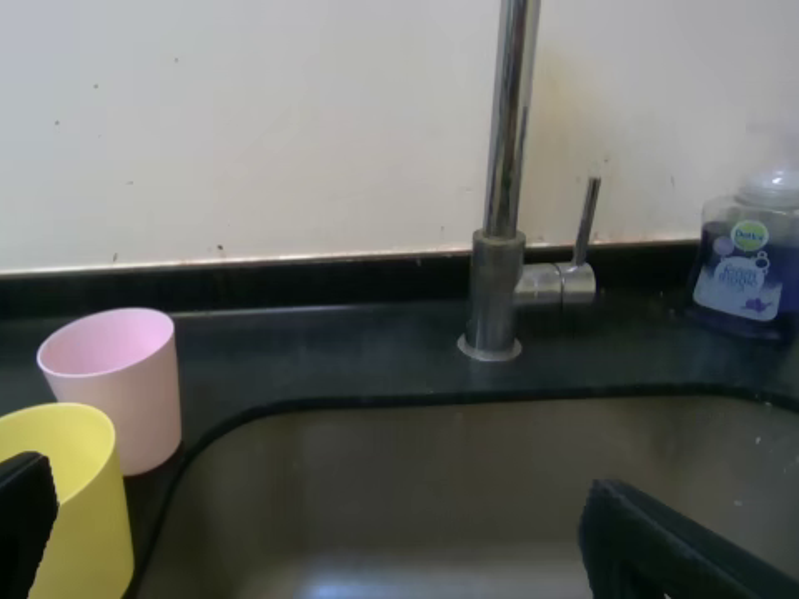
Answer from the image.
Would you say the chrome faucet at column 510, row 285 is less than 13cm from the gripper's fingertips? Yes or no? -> no
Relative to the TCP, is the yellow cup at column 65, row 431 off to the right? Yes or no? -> no
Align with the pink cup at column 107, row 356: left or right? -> left
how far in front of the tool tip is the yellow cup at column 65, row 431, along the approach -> 12.4cm
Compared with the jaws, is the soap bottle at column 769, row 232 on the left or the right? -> right
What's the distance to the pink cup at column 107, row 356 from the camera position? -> 36.2cm
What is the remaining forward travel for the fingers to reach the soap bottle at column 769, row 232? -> 27.2cm
